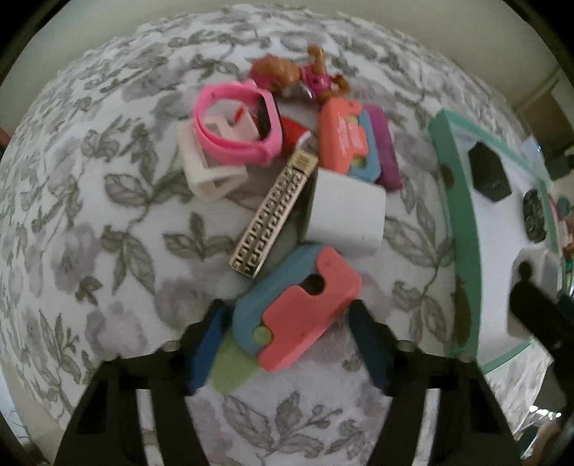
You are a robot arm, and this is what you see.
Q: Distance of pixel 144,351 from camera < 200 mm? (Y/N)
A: Y
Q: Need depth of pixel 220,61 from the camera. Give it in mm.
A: around 159 mm
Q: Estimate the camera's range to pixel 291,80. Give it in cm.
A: around 13.0 cm
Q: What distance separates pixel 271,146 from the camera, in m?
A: around 0.104 m
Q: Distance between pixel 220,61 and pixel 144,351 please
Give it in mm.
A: around 265 mm
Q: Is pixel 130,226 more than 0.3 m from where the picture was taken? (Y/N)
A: N
